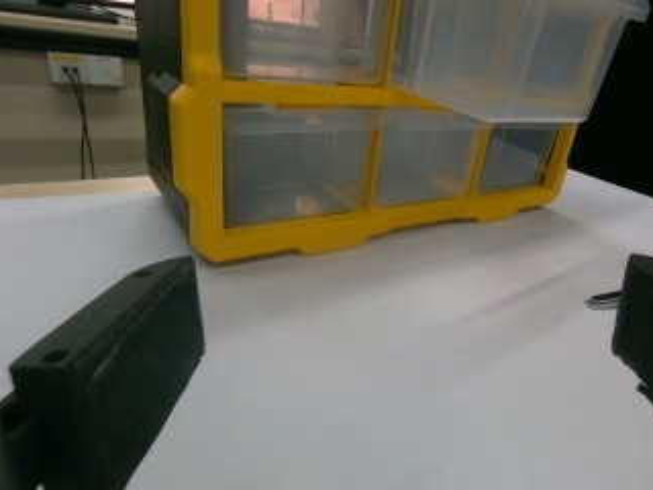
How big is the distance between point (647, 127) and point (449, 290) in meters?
1.141

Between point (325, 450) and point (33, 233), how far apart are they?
0.874 ft

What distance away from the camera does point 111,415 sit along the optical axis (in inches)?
2.61

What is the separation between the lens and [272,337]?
25.0 cm

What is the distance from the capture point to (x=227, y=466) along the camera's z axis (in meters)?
0.178

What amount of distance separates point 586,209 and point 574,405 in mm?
352

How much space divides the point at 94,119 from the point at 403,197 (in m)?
1.043

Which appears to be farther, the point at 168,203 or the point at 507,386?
the point at 168,203

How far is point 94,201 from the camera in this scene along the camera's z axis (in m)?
0.385

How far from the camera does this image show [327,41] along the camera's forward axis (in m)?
0.279

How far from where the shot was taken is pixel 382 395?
218 mm

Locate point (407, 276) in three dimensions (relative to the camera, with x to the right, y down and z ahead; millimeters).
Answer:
(60, 23, 322)

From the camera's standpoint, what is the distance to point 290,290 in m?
0.293

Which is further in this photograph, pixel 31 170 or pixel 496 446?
pixel 31 170

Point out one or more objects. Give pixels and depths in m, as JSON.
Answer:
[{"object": "cabinet", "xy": [339, 131], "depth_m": 0.309}, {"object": "clipper", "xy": [605, 299], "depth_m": 0.313}]

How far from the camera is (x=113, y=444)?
0.067 meters

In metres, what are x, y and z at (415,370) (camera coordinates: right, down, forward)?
(0.048, 0.068, 0.235)

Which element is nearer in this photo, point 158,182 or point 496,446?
point 496,446
